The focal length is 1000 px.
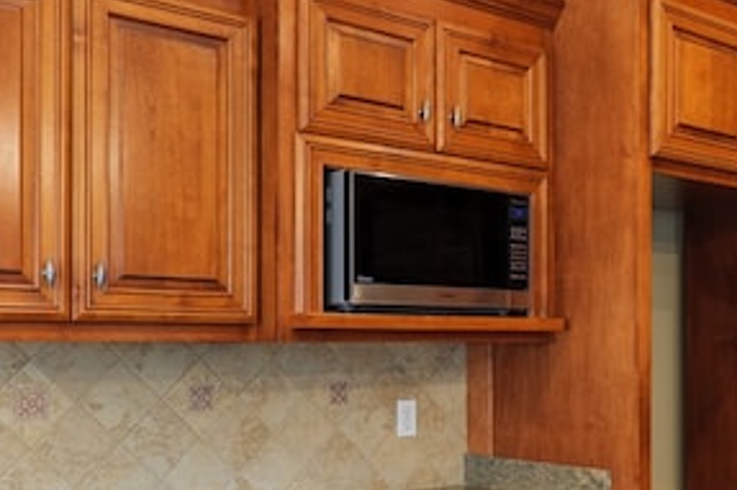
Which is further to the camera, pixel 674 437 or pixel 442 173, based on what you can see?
pixel 674 437

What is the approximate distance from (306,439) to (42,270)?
0.97 meters

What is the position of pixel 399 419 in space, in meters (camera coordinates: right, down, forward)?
(0.10, 0.55, 3.14)

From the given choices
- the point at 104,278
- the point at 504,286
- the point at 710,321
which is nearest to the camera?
the point at 104,278

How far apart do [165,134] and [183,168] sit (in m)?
0.09

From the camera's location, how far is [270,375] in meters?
2.94

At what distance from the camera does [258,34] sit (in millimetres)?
2647

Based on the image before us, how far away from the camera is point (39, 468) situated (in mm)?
2581

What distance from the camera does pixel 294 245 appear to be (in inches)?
99.5

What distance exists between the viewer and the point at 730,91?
9.88 feet

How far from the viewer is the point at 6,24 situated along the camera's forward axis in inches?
92.2

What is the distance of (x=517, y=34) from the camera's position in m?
2.95

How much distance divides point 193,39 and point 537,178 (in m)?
1.03

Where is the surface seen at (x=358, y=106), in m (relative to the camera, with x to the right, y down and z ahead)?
(-0.02, -0.35, 2.64)

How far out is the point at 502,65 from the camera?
2910 mm

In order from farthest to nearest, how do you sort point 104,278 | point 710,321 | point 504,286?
point 710,321 → point 504,286 → point 104,278

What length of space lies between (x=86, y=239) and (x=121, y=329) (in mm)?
218

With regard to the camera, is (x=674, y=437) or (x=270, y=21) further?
(x=674, y=437)

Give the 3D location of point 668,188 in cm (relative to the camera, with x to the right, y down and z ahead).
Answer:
(101, -19, 331)

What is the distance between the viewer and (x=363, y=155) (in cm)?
264

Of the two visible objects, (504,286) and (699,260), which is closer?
(504,286)

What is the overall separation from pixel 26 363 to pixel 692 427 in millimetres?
2412

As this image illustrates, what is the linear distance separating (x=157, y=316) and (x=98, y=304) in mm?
134
